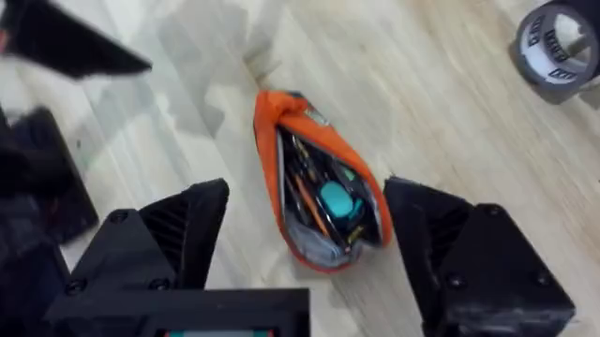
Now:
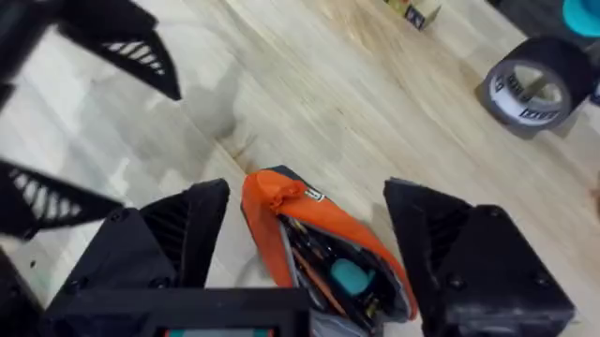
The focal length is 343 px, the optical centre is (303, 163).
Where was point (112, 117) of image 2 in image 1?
[157, 28]
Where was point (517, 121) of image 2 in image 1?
[544, 79]
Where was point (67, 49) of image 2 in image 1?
out of view
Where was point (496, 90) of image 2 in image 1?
[529, 44]
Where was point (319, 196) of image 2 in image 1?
[324, 122]
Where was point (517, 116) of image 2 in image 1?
[546, 74]
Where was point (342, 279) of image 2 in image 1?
[329, 199]
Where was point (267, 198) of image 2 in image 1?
[271, 109]
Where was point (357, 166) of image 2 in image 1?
[369, 104]
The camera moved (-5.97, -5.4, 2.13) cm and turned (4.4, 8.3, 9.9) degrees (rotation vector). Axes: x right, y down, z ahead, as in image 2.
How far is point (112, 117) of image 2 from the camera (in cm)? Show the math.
In image 1: (157, 28)
Lens distortion: small
Corrected for the turn = (157, 28) rotated by (-4.4, -8.3, -9.9) degrees = (78, 81)
Shift in y = 81 − 117 = -36 px
Pixels from centre = 81 − 163 = -82 px
Depth = (focal length × move down − pixels from centre × move ahead) / shift = (343 × (-5.4) − (-82) × 2.13) / (-36) = (-1852.2 − (-174.66)) / (-36) = -1677.54 / (-36) = 46.6 cm
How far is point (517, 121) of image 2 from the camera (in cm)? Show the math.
In image 1: (544, 79)
Lens distortion: small
Corrected for the turn = (544, 79) rotated by (-4.4, -8.3, -9.9) degrees = (459, 80)
Shift in x = 459 − 517 = -58 px
Pixels from centre = 459 − 303 = 156 px
Depth = (focal length × move right − pixels from centre × move ahead) / shift = (343 × (-5.97) − 156 × 2.13) / (-58) = (-2047.71 − 332.28) / (-58) = -2379.99 / (-58) = 41.0 cm
